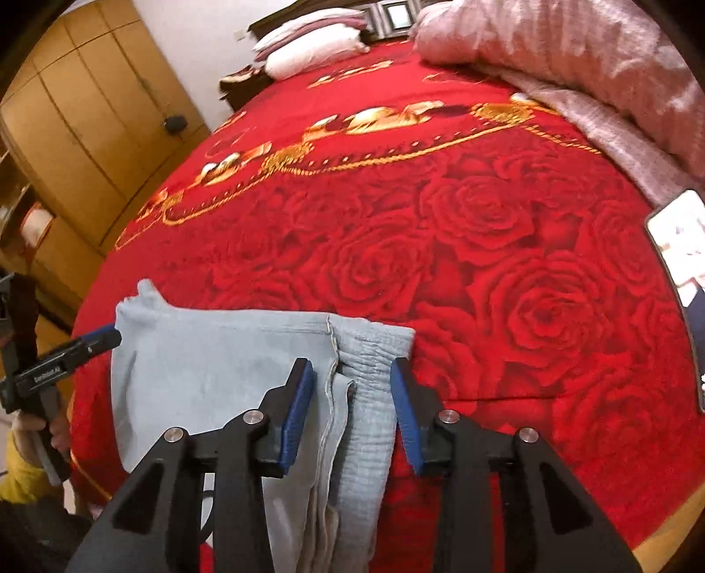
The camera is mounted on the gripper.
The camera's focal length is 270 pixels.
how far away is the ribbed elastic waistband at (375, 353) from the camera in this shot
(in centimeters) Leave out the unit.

12.5

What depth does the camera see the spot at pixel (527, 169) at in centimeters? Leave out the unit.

17.8

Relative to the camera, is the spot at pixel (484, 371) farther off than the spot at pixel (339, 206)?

no

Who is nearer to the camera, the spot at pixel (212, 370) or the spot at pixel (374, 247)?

spot at pixel (212, 370)

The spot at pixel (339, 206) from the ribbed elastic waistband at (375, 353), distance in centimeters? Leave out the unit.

14.0

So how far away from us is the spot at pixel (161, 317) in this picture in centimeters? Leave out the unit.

19.9

